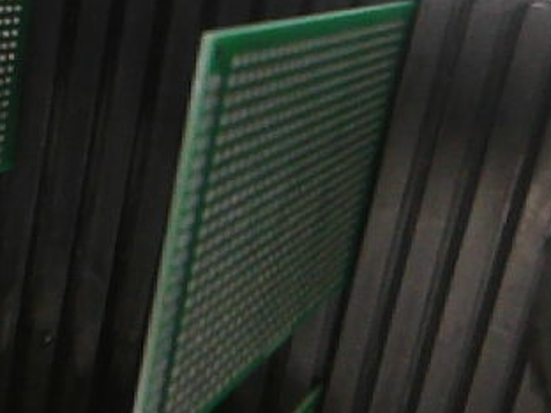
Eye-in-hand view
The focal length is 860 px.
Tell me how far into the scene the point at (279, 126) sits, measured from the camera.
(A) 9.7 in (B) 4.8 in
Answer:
(B) 4.8 in
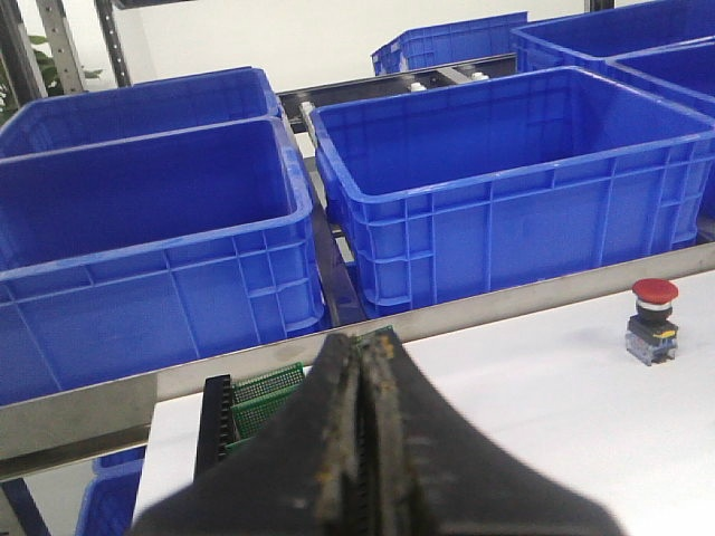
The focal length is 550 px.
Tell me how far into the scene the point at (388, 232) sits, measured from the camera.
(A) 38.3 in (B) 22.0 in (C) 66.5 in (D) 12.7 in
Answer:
(B) 22.0 in
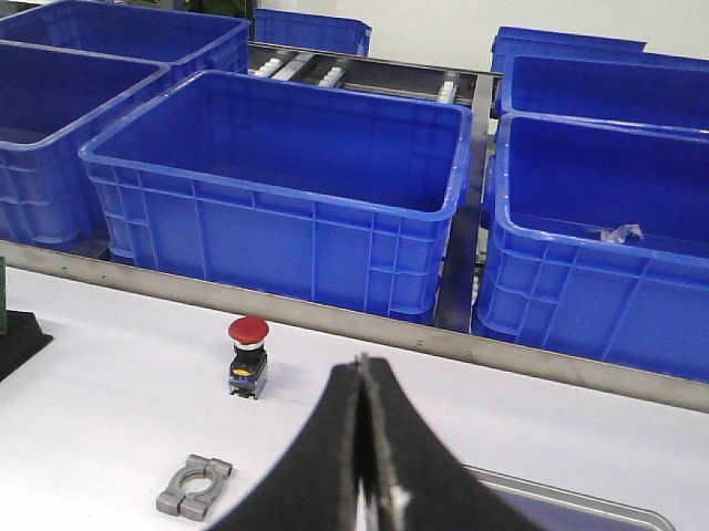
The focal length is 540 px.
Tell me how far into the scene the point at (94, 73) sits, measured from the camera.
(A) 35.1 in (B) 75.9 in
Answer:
(A) 35.1 in
